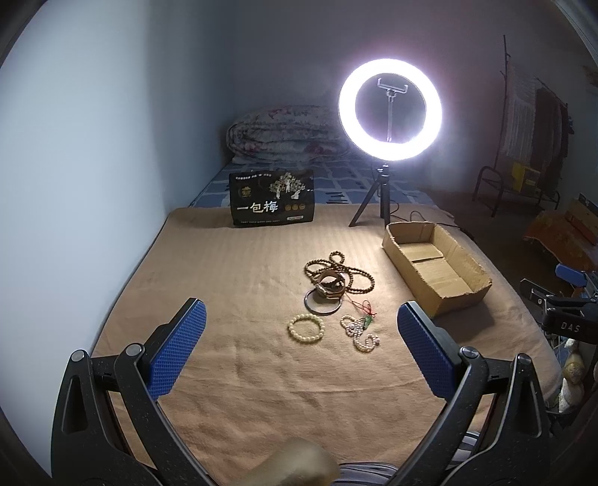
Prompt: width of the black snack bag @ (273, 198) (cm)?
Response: around 15.3 cm

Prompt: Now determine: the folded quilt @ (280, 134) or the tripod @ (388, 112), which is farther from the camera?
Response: the folded quilt

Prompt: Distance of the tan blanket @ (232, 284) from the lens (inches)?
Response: around 17.7 in

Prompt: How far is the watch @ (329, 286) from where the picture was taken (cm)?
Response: around 45.0 cm

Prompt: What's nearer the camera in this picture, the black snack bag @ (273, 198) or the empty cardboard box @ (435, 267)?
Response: the empty cardboard box

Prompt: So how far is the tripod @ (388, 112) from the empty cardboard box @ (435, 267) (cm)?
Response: around 38.8 cm

